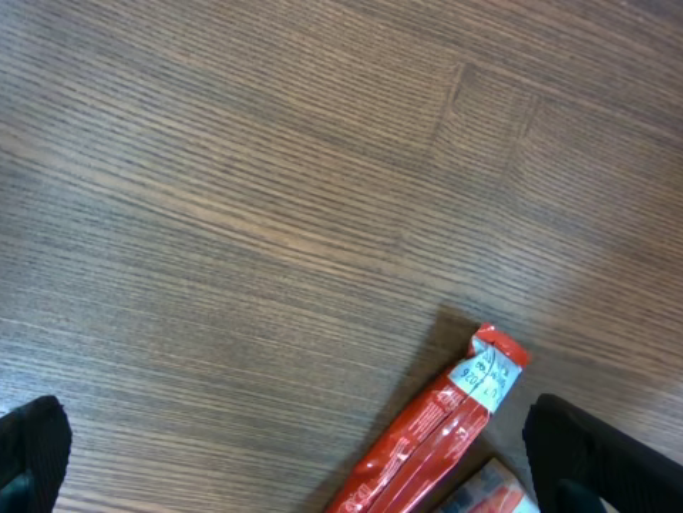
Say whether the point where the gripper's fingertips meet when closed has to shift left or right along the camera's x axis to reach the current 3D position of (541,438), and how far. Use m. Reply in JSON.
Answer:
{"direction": "right", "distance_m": 0.049}

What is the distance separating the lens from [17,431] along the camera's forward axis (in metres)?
0.074

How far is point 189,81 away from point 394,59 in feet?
0.270

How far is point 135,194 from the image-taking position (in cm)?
17.2

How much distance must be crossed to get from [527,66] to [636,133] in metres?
0.063

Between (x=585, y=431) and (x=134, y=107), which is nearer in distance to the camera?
(x=585, y=431)

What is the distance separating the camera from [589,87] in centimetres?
21.2

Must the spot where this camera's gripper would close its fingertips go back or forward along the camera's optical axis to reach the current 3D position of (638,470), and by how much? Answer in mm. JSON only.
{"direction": "back", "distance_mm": 25}

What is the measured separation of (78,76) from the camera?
0.162m

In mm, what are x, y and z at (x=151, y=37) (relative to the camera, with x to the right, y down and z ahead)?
(-71, -82, 166)

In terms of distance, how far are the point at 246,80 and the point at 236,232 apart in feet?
0.195

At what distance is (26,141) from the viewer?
160 mm

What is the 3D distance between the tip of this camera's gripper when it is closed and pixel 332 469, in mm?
128

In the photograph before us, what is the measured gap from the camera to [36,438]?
0.079m

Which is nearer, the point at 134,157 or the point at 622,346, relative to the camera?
the point at 134,157

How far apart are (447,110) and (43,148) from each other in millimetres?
160

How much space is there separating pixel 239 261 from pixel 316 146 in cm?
5.6

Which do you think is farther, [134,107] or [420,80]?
[420,80]

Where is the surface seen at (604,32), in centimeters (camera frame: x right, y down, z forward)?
(11.4, -9.8, 21.1)

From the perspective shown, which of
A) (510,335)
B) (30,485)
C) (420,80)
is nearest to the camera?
(30,485)

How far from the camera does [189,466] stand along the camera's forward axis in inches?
7.50

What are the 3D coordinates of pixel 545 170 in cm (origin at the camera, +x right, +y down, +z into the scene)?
(9.0, -3.8, 21.2)

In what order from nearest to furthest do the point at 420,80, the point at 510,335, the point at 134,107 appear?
the point at 134,107 < the point at 420,80 < the point at 510,335

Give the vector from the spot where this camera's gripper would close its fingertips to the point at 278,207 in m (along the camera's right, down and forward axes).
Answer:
(-0.017, -0.054, 0.091)

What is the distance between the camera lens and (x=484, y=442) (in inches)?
8.79

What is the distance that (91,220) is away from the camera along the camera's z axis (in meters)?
0.169

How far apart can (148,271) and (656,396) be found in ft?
0.824
